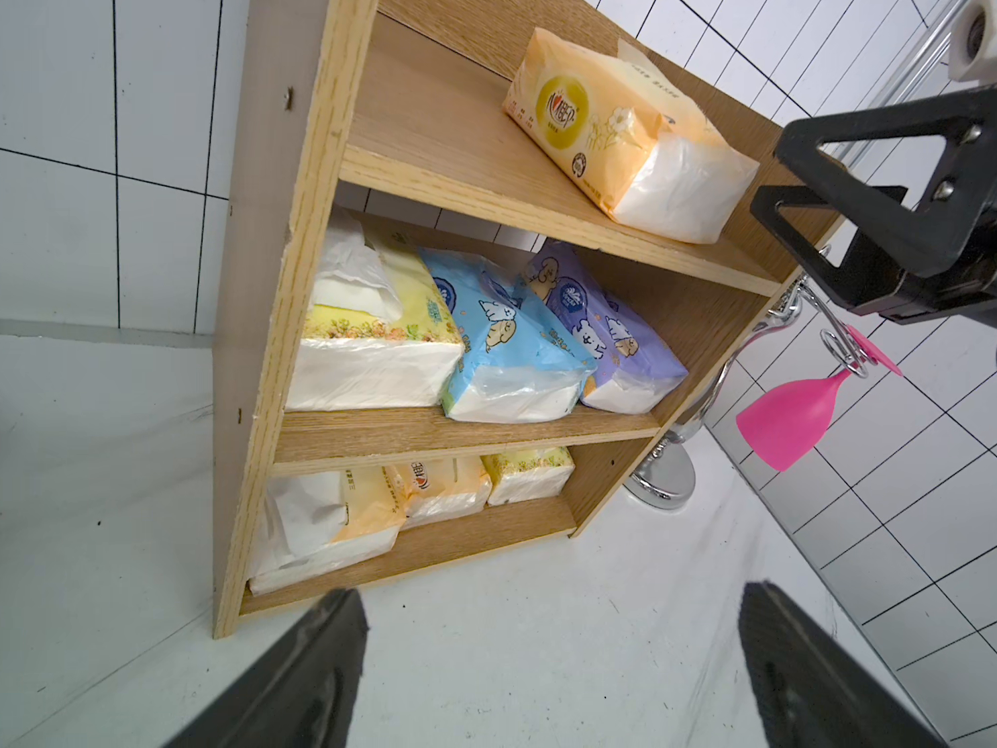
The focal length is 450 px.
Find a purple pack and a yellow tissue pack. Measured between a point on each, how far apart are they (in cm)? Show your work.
Purple pack: pixel (641, 371), depth ≈ 34.3 cm
Yellow tissue pack: pixel (632, 139), depth ≈ 21.1 cm
Offset in the image plane ≈ 11.3 cm
Depth offset = 34.3 − 21.1 = 13.2 cm
Total distance = √(offset in the image plane² + depth offset²) = √(11.3² + 13.2²) = 17.4 cm
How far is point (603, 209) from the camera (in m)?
0.223
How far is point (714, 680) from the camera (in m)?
0.446
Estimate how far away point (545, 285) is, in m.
0.374
